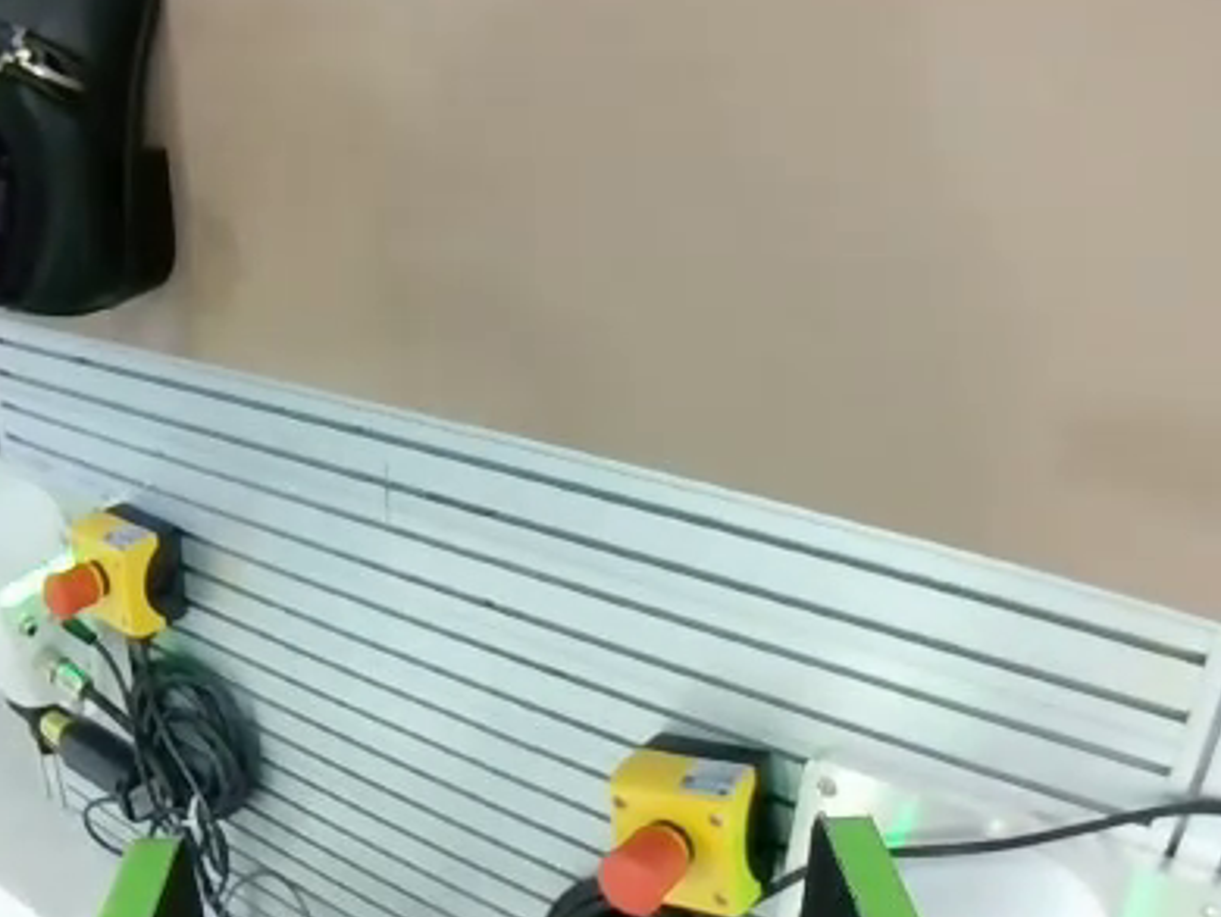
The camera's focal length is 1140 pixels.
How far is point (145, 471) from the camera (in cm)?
86.1
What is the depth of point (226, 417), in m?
0.778
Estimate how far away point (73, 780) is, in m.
1.125
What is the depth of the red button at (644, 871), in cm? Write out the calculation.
Physical size ≈ 5.1 cm
Edges: (611, 905), (682, 834)
Size in pixels = √((682 - 611)² + (905 - 834)²) = 100 px
Distance = focal length · physical size / size in pixels = 1140 · 5.1 / 100 = 58.1 cm
